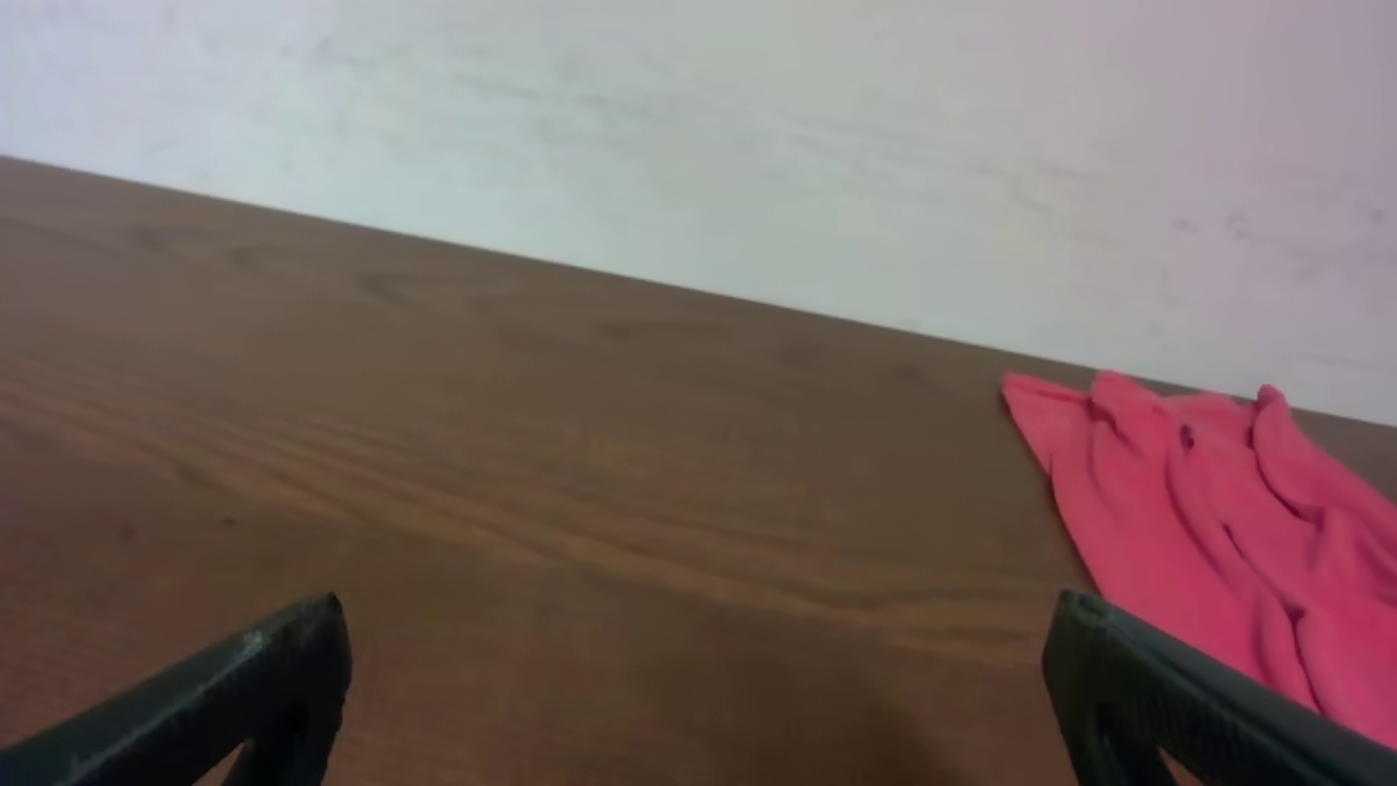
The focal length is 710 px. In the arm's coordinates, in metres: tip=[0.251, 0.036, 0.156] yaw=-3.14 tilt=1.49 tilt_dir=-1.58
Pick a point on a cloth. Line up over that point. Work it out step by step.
Cloth: pixel (1234, 536)
Spot straight below the gripper: below the image
Gap right in the image: about 0.316 m
Gap up in the image: about 0.237 m
Image right, in the arm's axes = (cos(yaw), sin(yaw)) = (cos(-3.14), sin(-3.14)) = (-1.000, -0.002)
Image up, in the arm's axes = (-sin(yaw), cos(yaw)) = (0.002, -1.000)
Move = gap right * image right + gap up * image up = 0.316 * (-1.000, -0.002) + 0.237 * (0.002, -1.000) = (-0.316, -0.238) m
Target = tip + move = (0.251, 0.036) + (-0.316, -0.238) = (-0.065, -0.202) m
Length of the move = sqrt((-0.316)^2 + (-0.238)^2) = 0.396 m
Lined up already (within 0.02 m)? 0.396 >= 0.02, so no
